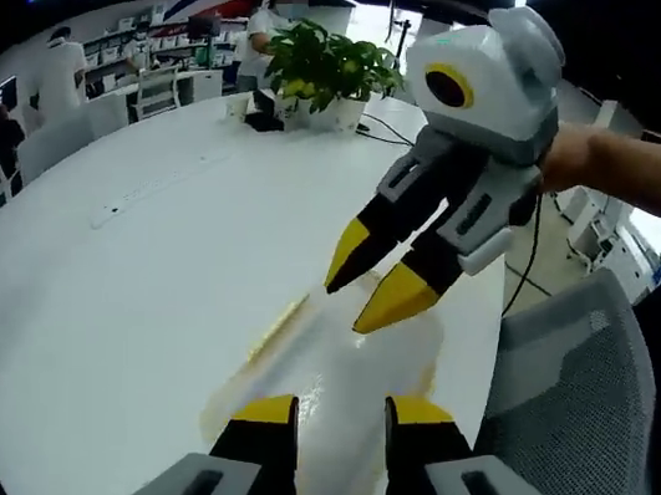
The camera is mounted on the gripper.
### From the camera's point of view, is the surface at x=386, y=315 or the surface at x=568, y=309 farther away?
The surface at x=568, y=309

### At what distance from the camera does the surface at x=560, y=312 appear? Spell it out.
Two hundred twenty millimetres

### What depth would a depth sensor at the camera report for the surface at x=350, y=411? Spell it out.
One hundred ninety-four millimetres

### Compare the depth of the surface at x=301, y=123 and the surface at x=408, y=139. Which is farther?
The surface at x=408, y=139

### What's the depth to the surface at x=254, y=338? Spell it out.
Two hundred thirty-one millimetres

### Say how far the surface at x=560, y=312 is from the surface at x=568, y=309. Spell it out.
Twelve millimetres

